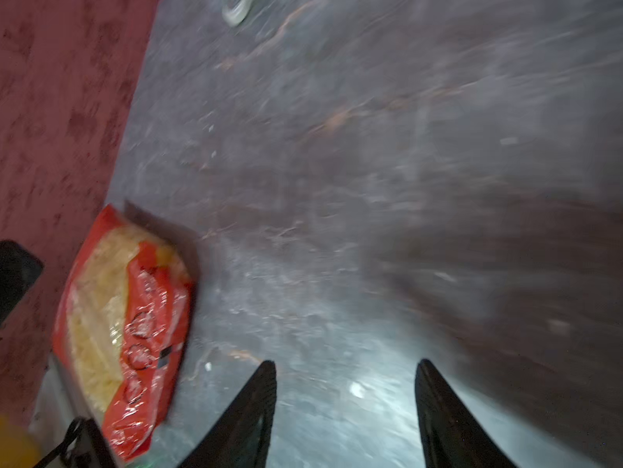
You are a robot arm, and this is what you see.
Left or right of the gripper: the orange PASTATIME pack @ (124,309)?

Left

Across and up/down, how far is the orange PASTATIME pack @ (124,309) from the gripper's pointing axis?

Left by 18 centimetres; down by 7 centimetres

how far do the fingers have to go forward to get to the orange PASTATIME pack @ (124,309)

11 centimetres

